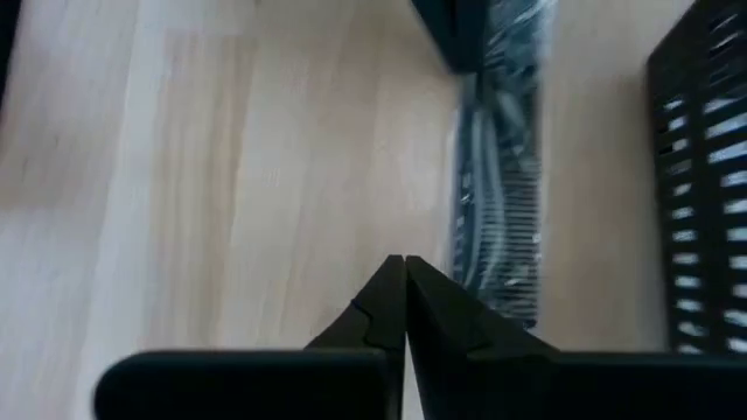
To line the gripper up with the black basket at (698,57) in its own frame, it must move 6 cm up.
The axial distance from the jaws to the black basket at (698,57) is 2 cm.
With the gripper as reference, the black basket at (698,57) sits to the right.
